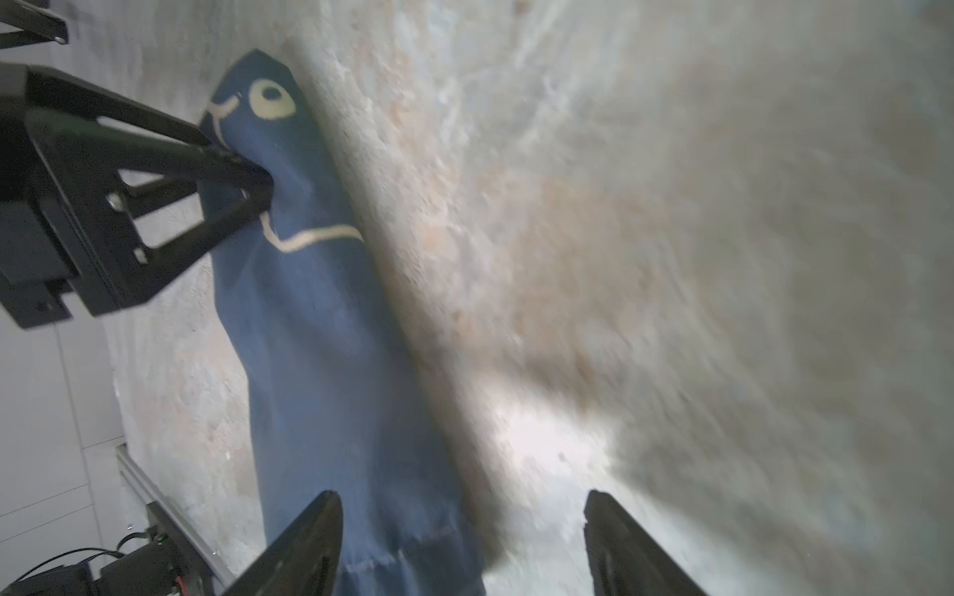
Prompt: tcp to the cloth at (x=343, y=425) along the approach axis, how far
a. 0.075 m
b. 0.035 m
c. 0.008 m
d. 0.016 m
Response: b. 0.035 m

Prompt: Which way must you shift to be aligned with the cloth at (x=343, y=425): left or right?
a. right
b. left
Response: b. left

